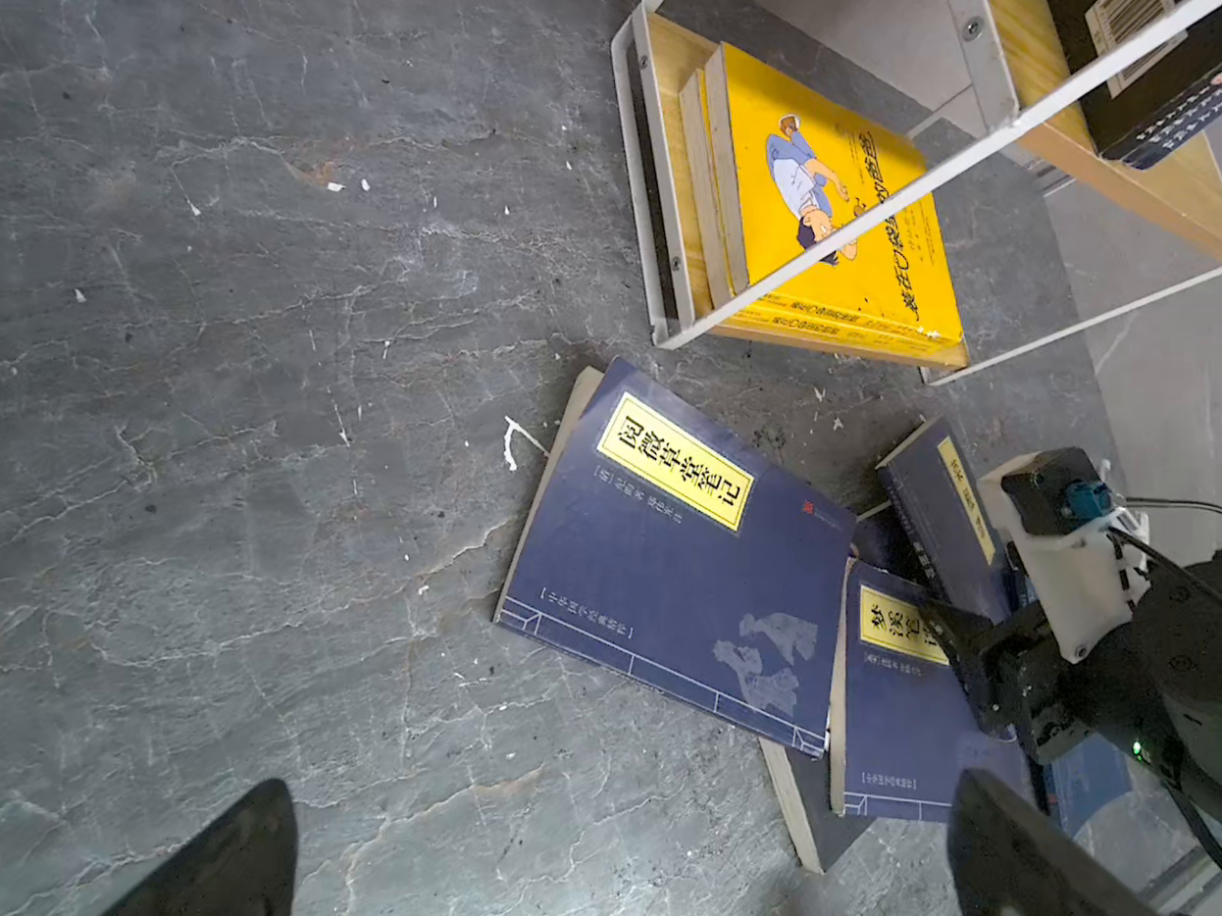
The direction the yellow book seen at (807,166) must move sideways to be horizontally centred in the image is left.
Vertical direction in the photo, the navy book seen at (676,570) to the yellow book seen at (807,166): up.
